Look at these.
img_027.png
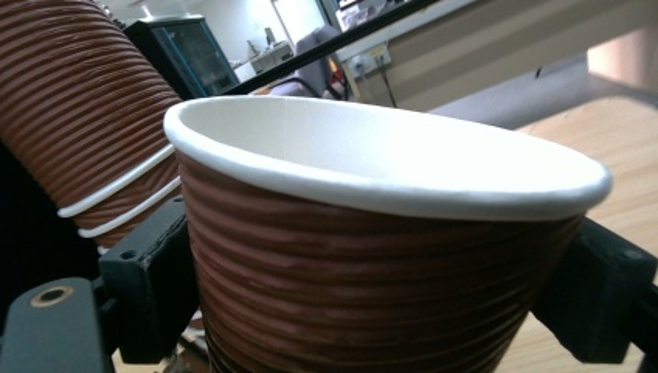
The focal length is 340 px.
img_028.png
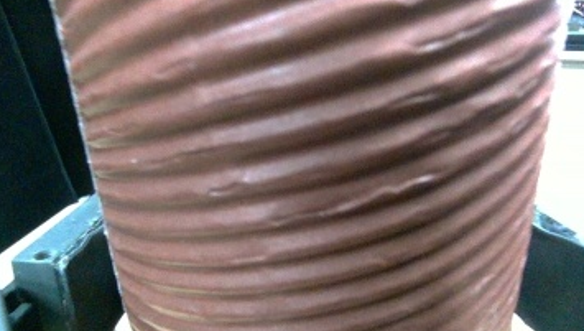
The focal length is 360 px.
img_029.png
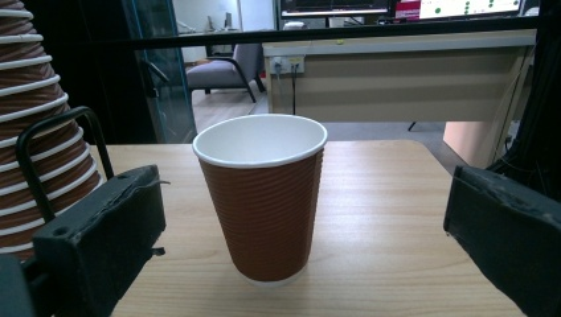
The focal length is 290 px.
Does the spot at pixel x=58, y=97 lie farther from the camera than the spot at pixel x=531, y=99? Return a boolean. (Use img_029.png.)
false
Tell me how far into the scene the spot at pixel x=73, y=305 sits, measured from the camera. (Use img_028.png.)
2.5 inches
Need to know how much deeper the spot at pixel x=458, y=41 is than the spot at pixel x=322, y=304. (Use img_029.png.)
41.5 inches
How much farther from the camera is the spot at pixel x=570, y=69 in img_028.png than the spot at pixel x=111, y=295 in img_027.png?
43.5 inches
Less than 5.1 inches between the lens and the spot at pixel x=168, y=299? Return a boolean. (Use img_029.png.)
false
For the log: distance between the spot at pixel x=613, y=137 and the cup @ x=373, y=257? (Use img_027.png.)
16.2 inches
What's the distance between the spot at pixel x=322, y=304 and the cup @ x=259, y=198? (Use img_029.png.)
3.6 inches
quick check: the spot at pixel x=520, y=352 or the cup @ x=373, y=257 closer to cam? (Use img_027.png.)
the cup @ x=373, y=257
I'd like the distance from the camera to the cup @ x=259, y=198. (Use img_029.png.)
6.5 inches
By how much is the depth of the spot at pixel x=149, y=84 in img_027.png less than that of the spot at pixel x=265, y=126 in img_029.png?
2.6 inches
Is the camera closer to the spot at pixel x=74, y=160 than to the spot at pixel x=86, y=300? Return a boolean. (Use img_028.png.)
false
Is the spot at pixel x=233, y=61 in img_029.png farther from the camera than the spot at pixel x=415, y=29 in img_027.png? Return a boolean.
true
